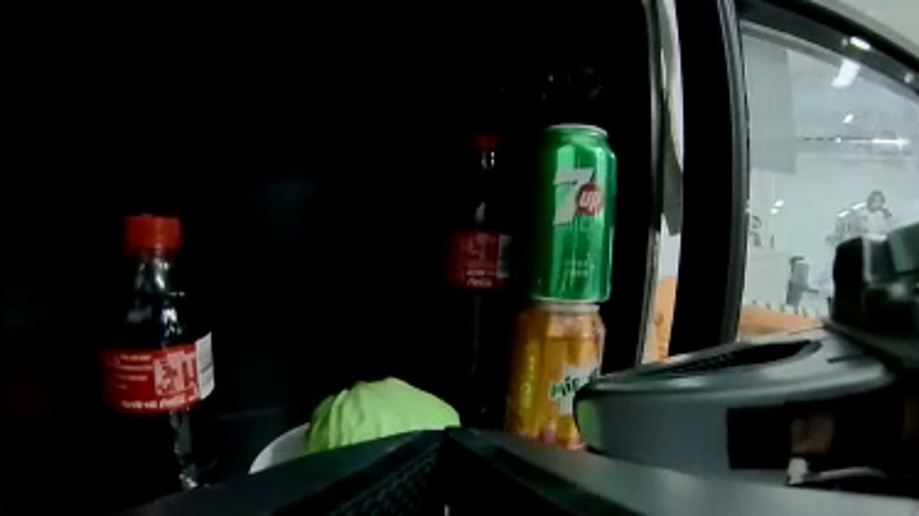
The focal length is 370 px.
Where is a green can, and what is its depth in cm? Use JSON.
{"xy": [573, 224], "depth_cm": 20.5}
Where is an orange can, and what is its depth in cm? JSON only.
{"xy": [559, 352], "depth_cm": 21.1}
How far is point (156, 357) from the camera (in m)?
0.140
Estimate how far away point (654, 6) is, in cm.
21.6
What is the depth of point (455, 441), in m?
0.097
